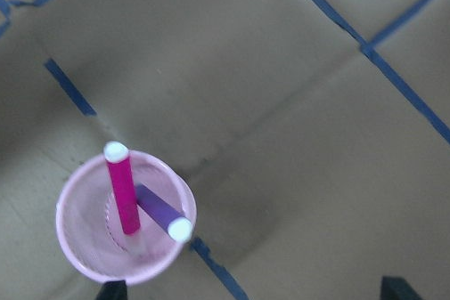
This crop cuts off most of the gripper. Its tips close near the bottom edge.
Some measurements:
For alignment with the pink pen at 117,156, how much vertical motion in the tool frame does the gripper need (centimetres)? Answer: 3.8 cm up
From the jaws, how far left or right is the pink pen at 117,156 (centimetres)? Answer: 7.9 cm to the left
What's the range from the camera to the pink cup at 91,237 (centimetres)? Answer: 30.7 cm
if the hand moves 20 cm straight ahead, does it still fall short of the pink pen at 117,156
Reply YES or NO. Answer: NO
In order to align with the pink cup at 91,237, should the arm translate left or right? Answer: left
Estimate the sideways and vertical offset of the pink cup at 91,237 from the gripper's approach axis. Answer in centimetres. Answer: 10.9 cm to the left / 2.8 cm down
